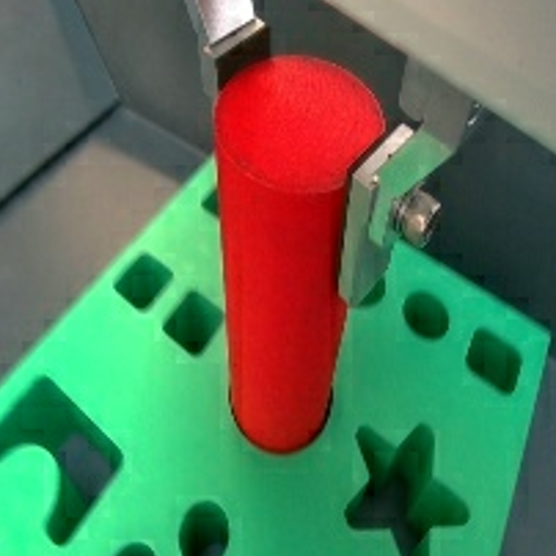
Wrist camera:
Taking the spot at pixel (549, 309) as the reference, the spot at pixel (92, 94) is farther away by 12.2 centimetres.
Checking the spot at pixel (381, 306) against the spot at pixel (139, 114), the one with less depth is the spot at pixel (381, 306).
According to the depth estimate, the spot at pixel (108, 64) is 41.7 centimetres from the camera.
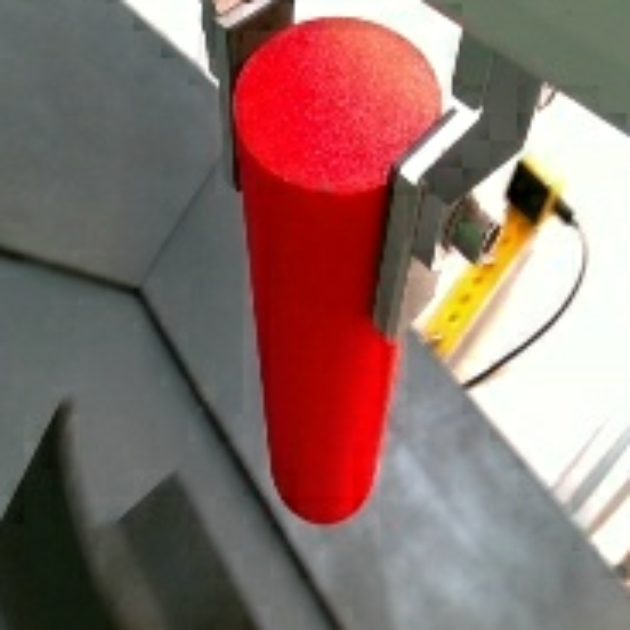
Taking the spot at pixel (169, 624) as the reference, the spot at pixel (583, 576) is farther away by 15.2 centimetres.
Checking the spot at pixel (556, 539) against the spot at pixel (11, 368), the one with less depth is the spot at pixel (11, 368).
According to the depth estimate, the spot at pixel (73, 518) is 20.8 centimetres from the camera.
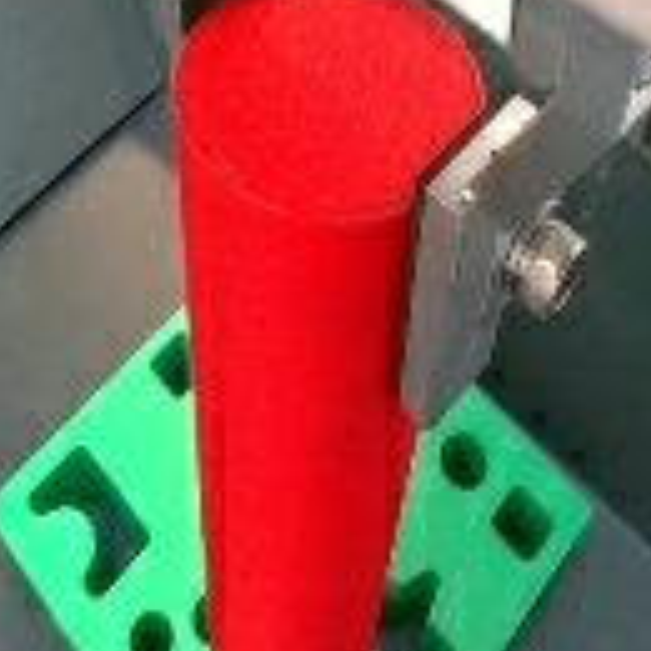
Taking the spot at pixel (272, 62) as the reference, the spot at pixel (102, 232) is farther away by 41.7 centimetres.
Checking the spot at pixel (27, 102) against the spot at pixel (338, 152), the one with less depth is the spot at pixel (338, 152).
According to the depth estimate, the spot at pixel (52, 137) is 56.2 centimetres from the camera.
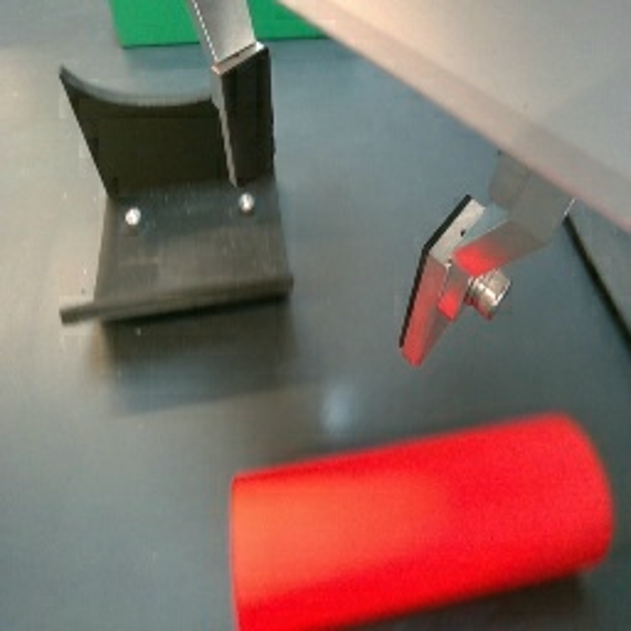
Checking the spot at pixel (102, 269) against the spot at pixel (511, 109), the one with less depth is the spot at pixel (511, 109).
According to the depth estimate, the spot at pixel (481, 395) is 22.1 centimetres from the camera.
